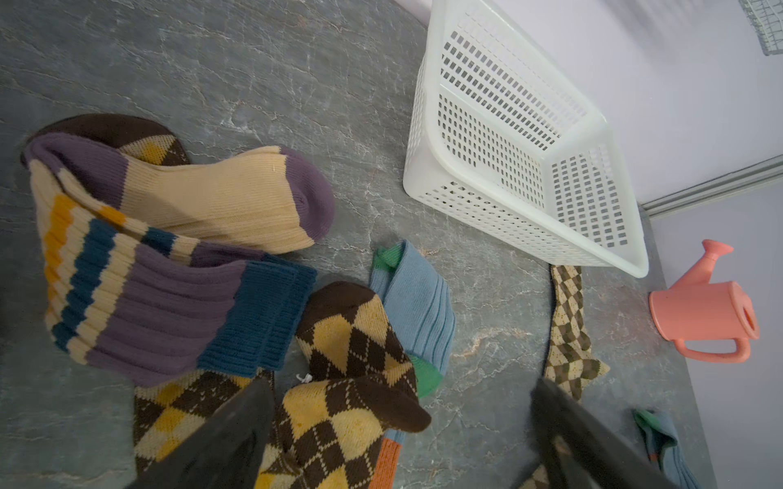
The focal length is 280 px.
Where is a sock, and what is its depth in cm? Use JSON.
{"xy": [335, 415], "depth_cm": 18.2}
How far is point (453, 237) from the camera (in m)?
0.336
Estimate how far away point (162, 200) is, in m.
0.184
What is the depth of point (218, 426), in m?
0.071
